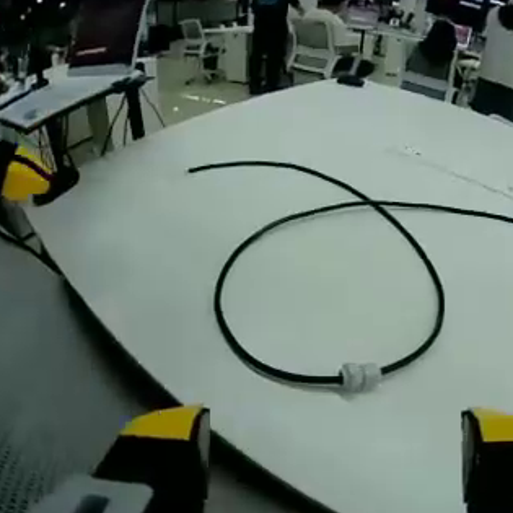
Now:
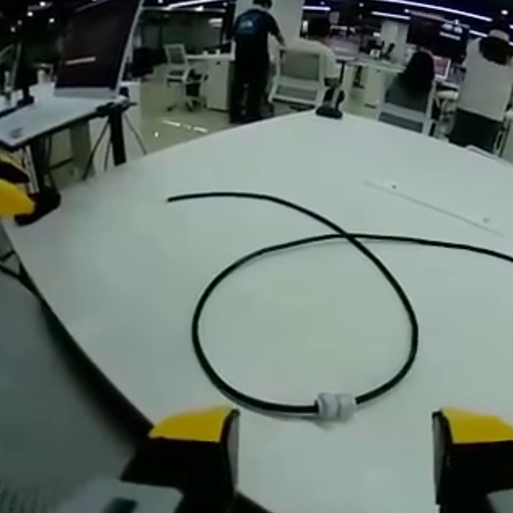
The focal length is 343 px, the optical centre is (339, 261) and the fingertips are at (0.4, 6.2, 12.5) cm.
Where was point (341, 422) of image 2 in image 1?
[365, 393]
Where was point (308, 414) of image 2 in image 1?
[332, 385]
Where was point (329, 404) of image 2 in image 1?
[354, 375]
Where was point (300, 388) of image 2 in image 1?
[324, 358]
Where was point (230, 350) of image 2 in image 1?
[253, 319]
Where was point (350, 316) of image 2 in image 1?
[376, 284]
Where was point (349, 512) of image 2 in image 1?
[373, 487]
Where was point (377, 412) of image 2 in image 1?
[401, 383]
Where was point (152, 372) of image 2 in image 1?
[173, 343]
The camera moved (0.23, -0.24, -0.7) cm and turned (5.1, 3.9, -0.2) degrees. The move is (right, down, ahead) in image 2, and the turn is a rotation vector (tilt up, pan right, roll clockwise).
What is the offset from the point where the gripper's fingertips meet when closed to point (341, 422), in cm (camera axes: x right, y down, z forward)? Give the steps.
Same point in image 1: (365, 393)
Lens distortion: too large to triangulate
Estimated depth: about 26.3 cm
Right of the camera: about 0.2 cm
Down from the camera: about 13.4 cm
From the fingertips = (right, down, depth) - fingertips = (0.2, 13.4, 26.3) - (0.4, 6.2, 12.5) = (-0.2, 7.2, 13.8) cm
Is that point where the fingertips would close? no
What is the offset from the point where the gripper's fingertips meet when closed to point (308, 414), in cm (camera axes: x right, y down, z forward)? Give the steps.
Same point in image 1: (332, 385)
Lens distortion: too large to triangulate
Estimated depth: about 26.4 cm
Right of the camera: about -2.6 cm
Down from the camera: about 12.7 cm
From the fingertips = (right, down, depth) - fingertips = (-2.6, 12.7, 26.4) - (0.4, 6.2, 12.5) = (-3.0, 6.5, 13.9) cm
Is that point where the fingertips would close? no
